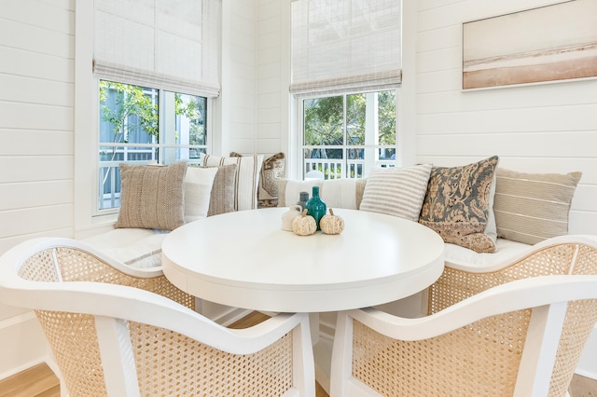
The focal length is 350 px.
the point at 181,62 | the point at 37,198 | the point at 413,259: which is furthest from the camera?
the point at 181,62

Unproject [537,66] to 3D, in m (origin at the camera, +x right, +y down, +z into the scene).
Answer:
(1.46, -0.81, 2.11)

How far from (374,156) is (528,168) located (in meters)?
1.09

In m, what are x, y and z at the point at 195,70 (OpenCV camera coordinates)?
(-0.86, -1.06, 2.87)

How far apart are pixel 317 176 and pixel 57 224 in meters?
1.99

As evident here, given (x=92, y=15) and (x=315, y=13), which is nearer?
(x=92, y=15)

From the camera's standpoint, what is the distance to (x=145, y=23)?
2.49 metres

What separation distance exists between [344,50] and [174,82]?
141 centimetres

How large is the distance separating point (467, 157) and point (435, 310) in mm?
1415

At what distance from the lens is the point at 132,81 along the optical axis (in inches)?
96.0

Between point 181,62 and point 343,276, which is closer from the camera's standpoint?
point 343,276

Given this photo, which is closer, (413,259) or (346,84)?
(413,259)

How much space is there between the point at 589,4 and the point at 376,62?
1293 millimetres

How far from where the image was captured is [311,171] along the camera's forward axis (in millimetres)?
3230

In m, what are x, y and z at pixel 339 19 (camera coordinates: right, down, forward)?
(0.34, -1.53, 2.94)

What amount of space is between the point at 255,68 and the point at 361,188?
1784 mm

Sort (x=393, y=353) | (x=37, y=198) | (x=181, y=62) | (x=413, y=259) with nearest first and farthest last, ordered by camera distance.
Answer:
(x=393, y=353)
(x=413, y=259)
(x=37, y=198)
(x=181, y=62)

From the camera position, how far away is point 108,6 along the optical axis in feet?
7.38

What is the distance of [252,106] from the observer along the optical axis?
3398 millimetres

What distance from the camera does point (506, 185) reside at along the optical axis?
199 cm

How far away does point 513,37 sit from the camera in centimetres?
218

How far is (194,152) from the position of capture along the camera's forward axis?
3012mm

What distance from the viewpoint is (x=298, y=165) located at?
3.30 meters
